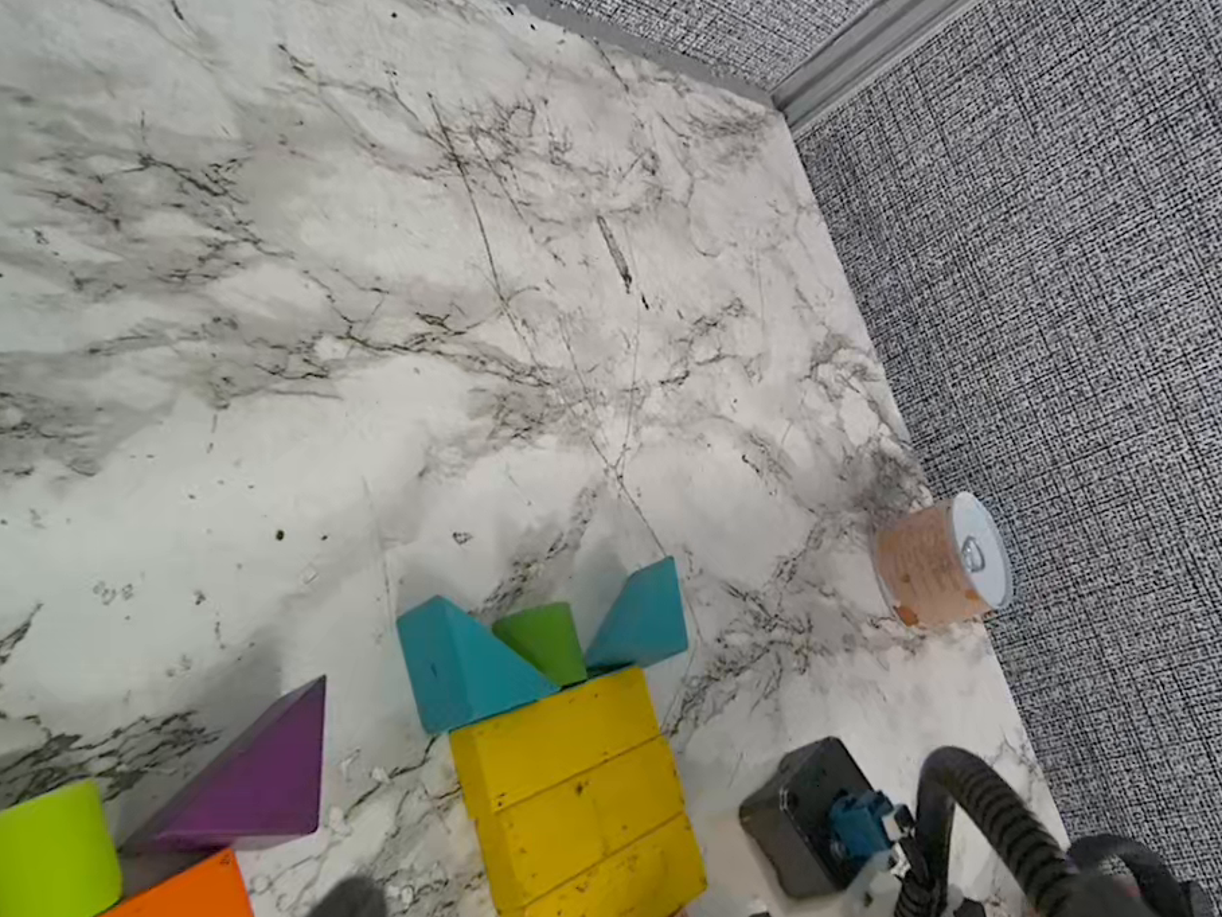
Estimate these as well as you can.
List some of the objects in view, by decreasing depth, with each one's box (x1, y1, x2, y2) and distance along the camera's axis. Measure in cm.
1. teal triangular block: [585, 557, 690, 674]; 38.0 cm
2. green triangular block: [492, 602, 587, 687]; 34.8 cm
3. yellow rectangular block: [450, 667, 660, 822]; 31.6 cm
4. teal triangular block: [397, 597, 555, 734]; 29.9 cm
5. purple triangular block: [132, 678, 325, 851]; 24.2 cm

